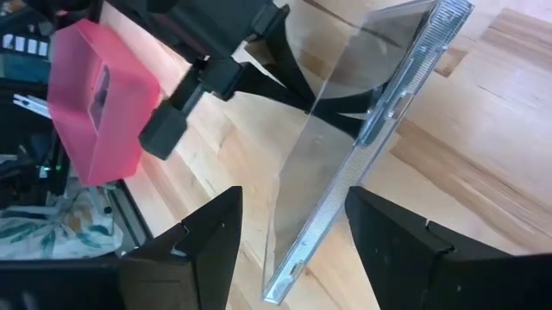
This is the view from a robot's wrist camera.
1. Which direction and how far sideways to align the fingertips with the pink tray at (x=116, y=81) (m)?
It's 0.203 meters to the left.
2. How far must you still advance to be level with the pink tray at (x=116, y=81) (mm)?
250 millimeters from the fingertips.
